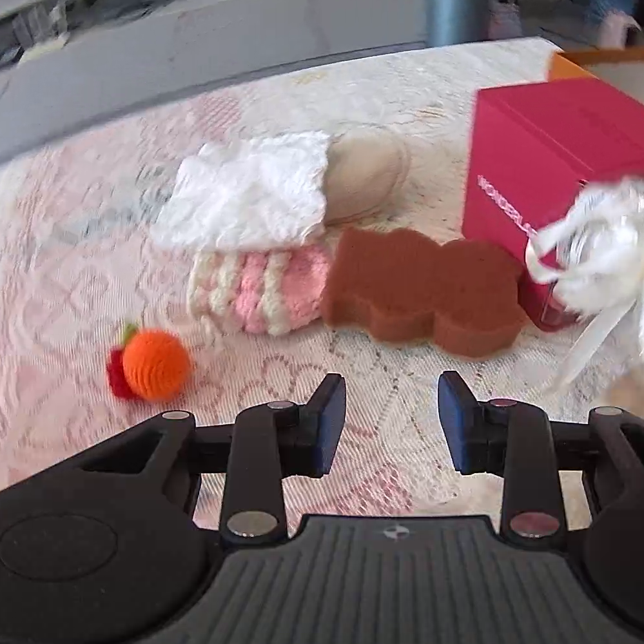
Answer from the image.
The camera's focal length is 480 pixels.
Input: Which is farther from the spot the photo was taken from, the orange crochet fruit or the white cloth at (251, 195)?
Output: The white cloth
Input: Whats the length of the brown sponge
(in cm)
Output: About 11.2 cm
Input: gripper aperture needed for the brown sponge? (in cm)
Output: About 6.1 cm
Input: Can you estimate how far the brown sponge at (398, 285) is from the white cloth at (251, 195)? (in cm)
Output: About 12.0 cm
